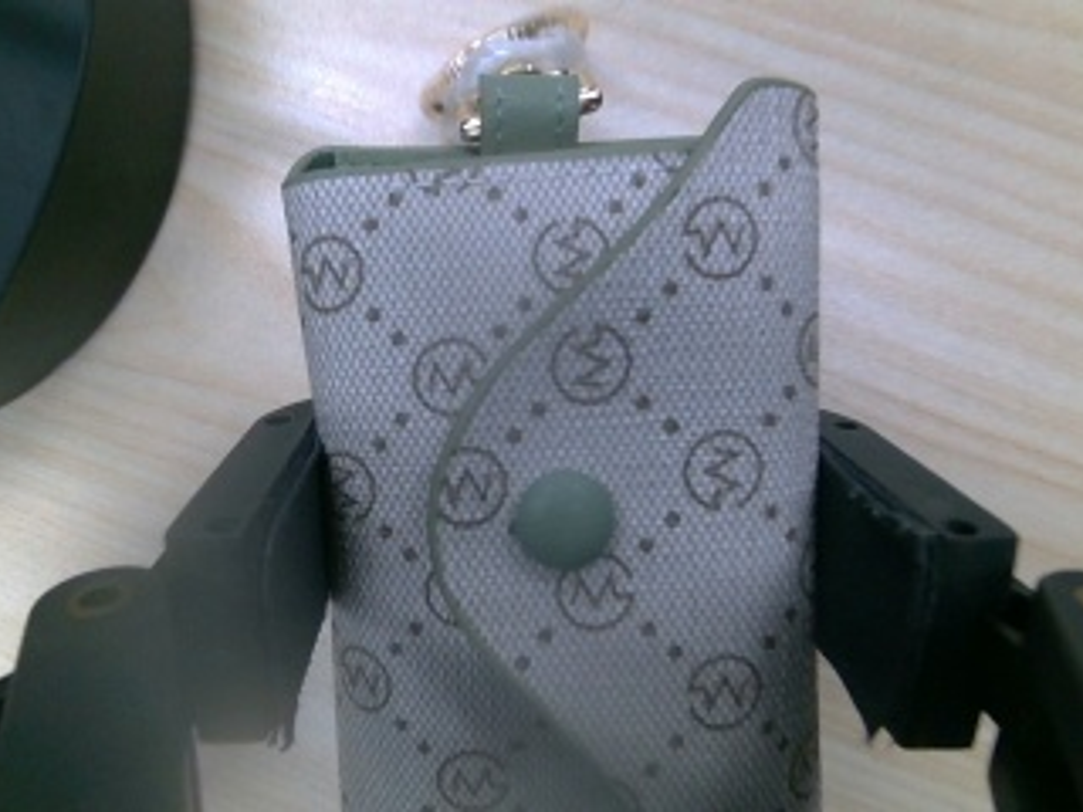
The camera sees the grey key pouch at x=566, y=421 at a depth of 3 in.
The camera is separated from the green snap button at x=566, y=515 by 3 in.
